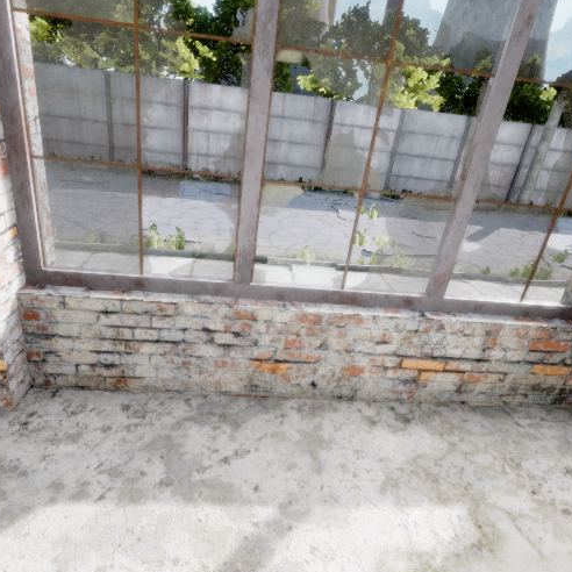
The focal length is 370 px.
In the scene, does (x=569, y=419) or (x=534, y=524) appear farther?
(x=569, y=419)

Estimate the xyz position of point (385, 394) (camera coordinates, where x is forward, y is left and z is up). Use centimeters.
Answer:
(273, -70, -76)

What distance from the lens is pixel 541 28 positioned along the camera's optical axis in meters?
75.4

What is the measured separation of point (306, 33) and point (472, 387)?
20.6 metres

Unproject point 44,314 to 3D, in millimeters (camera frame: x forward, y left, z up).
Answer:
(2161, 1440, -164)

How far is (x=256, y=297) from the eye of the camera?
7.86 feet

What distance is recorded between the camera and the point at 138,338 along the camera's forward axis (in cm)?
231

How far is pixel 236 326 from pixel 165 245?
20.8ft

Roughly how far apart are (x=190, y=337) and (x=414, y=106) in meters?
22.7

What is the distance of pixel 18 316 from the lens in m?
2.13

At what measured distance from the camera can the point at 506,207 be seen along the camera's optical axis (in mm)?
17127

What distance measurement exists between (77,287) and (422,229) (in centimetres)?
1173

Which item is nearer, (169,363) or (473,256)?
(169,363)

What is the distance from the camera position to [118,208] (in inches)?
401

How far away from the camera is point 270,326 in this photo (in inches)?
93.4

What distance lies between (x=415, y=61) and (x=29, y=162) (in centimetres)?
2102

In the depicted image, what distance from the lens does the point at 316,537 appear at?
6.05 ft

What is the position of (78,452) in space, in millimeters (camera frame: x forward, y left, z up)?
(2032, 1135, -901)

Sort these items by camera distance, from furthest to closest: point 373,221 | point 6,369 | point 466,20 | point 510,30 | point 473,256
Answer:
1. point 466,20
2. point 373,221
3. point 473,256
4. point 6,369
5. point 510,30

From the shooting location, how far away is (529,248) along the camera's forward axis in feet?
38.8

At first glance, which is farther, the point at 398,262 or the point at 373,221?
the point at 373,221

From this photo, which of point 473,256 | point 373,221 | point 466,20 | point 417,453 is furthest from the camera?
point 466,20

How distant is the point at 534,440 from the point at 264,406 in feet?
5.96
